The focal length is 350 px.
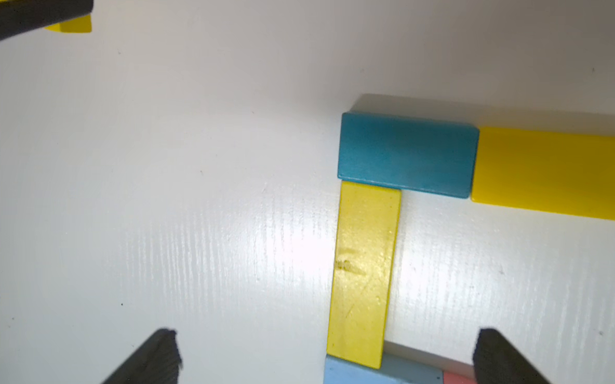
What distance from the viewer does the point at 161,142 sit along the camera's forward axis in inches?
8.02

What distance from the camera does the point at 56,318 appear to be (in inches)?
10.36

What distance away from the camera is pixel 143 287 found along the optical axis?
0.764 ft

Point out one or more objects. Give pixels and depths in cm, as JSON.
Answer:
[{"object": "long yellow bar", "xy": [364, 275], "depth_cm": 17.5}, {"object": "yellow block", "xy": [559, 173], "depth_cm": 13.6}, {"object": "teal block", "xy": [407, 153], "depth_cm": 15.2}]

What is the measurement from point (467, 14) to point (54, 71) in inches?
9.28

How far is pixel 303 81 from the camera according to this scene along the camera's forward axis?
0.171 m

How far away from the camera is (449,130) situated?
0.145m

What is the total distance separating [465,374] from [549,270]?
0.215 feet

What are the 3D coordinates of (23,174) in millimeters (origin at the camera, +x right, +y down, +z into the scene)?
(-190, -12, 241)

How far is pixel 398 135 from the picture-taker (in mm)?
151

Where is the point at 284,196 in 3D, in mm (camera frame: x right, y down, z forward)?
(-12, 2, 189)

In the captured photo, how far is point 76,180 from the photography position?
22.9cm

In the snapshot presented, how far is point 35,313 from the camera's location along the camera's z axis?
268 mm

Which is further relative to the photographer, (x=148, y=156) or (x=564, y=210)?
(x=148, y=156)

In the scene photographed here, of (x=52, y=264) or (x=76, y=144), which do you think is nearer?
(x=76, y=144)

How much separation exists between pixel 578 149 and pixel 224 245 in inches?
6.95

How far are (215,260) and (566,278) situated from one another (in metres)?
0.179
